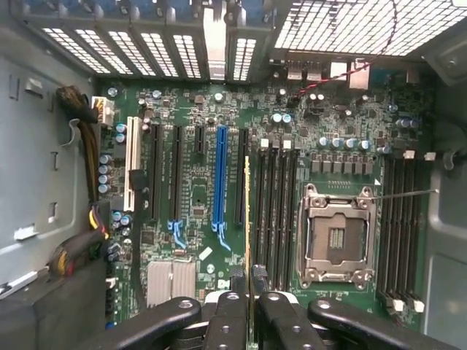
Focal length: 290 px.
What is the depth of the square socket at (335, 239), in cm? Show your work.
Real size ≈ 8.4 cm
Edge pixels: (334, 281), (337, 195)
Size in the image = sqrt((337 - 334)^2 + (281 - 195)^2) = 86 px
Depth = focal length * real size / size in the image = 290 * 8.4 / 86 = 28.3 cm
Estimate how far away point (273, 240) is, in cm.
27.7
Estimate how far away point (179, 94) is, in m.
0.27
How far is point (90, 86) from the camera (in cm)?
26.2
